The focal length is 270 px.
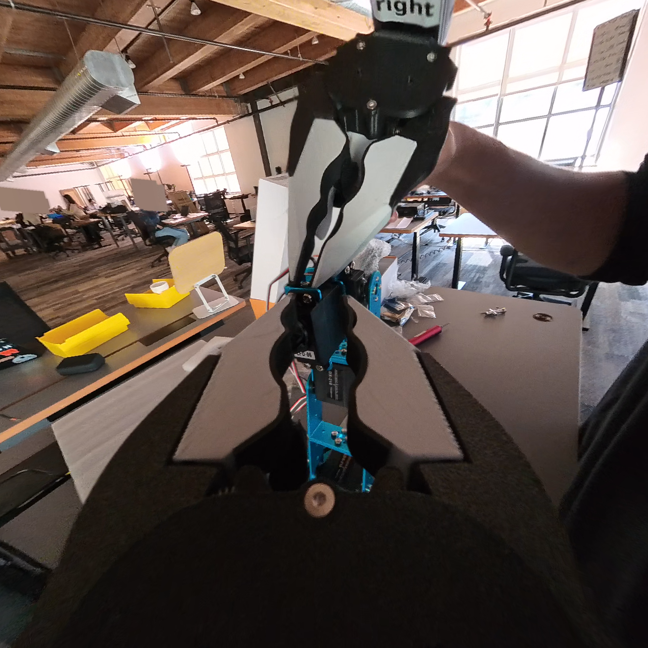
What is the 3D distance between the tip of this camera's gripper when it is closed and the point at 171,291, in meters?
1.700

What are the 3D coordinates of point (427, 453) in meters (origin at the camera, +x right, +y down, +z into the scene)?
(0.024, 0.030, 0.064)

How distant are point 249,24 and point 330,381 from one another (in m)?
5.636

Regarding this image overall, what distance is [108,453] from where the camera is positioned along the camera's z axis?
438 millimetres

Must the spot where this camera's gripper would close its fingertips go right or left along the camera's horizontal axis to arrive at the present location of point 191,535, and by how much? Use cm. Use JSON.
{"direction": "left", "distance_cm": 2.3}

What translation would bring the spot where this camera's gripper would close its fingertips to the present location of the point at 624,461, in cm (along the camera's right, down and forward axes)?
(23.0, 11.9, 5.5)

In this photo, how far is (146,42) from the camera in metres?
4.425

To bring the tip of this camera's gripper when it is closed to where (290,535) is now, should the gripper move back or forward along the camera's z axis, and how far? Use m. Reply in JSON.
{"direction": "back", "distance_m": 0.106}

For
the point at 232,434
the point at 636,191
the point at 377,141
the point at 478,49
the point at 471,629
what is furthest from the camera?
the point at 478,49

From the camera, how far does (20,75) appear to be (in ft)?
14.558

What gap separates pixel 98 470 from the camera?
41.3cm

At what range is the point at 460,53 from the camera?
15.465 ft

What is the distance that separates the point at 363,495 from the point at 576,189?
0.356m

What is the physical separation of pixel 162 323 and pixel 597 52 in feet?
10.096

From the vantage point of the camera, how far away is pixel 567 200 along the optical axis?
266 mm

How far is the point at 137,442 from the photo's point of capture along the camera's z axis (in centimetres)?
6.5

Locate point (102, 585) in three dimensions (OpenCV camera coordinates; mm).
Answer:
(-34, 40, 41)

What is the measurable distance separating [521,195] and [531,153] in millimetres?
6520

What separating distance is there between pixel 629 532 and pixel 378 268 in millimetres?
634

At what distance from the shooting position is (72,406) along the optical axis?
107.5 cm

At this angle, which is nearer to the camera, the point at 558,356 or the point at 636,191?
the point at 636,191

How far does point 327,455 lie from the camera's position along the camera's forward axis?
278 mm

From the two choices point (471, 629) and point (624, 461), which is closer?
point (471, 629)

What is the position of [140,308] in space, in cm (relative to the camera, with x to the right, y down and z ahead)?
(-112.0, -9.6, 165.7)

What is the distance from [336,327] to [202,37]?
613.8 centimetres

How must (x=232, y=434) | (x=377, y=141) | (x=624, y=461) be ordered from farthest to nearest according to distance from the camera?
(x=624, y=461) > (x=377, y=141) > (x=232, y=434)

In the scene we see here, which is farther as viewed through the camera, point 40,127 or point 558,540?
point 40,127
